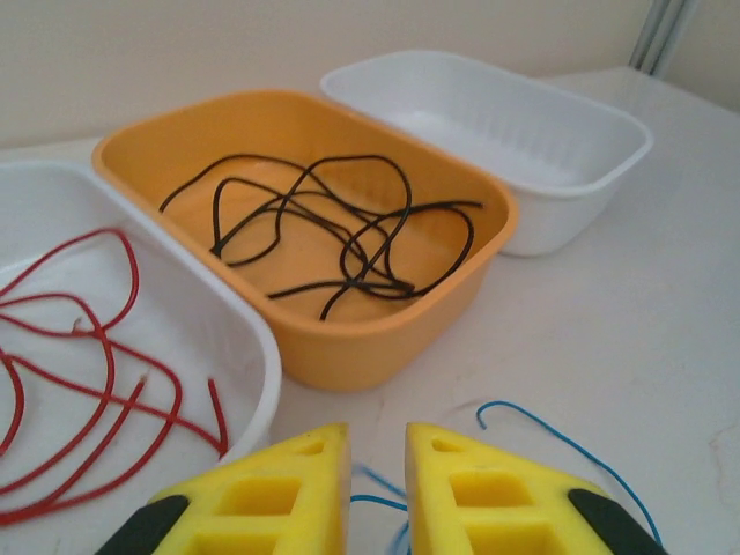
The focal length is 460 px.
The side of the image the orange plastic tub at pixel (x=350, y=352) must move toward to reach the rounded white plastic tray at pixel (x=563, y=149) is the right.
the depth move for the rounded white plastic tray at pixel (x=563, y=149) to reach the orange plastic tub at pixel (x=350, y=352), relative to the camera, is closer
Sliding the rounded white plastic tray at pixel (x=563, y=149) over to the orange plastic tub at pixel (x=350, y=352) would move it in the image in this vertical direction: down.
